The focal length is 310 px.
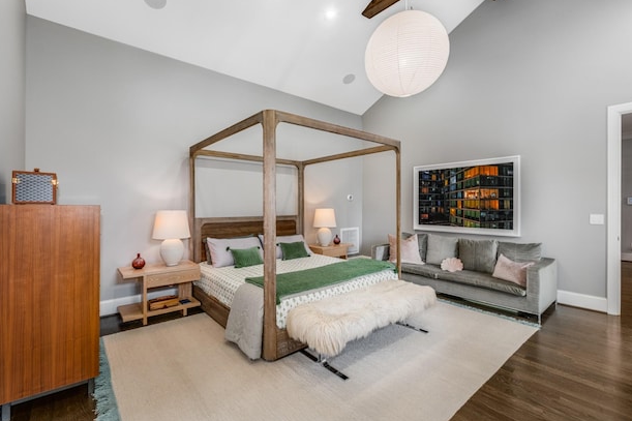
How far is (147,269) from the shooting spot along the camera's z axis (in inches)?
136

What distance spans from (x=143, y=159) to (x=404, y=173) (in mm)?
4198

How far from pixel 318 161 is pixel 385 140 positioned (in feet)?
5.47

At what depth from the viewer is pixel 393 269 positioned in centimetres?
376

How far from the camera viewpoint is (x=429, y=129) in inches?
206

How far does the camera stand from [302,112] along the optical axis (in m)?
5.41

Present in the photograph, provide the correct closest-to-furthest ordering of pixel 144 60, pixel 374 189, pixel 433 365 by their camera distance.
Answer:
pixel 433 365 < pixel 144 60 < pixel 374 189

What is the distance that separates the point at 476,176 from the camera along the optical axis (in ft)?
15.1

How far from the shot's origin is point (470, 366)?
8.11 feet

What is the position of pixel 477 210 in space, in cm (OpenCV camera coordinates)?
(244, 0, 461)

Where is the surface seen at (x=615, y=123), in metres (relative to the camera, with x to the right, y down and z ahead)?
(3.46, -1.00, 3.51)

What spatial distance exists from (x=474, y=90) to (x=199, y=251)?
4.70 m

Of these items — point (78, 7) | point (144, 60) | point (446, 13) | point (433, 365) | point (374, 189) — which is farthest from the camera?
point (374, 189)

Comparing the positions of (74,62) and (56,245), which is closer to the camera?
(56,245)

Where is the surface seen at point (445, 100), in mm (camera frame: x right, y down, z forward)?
(2136, -1812, 5018)

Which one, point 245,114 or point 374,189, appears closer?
point 245,114

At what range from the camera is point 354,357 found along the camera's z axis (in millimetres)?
2625

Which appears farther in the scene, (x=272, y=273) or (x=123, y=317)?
(x=123, y=317)

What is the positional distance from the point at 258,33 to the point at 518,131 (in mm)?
3804

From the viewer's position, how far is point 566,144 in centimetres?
387

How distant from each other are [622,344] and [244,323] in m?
3.45

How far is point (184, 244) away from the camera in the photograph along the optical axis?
4144 millimetres

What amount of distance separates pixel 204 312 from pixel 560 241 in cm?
458
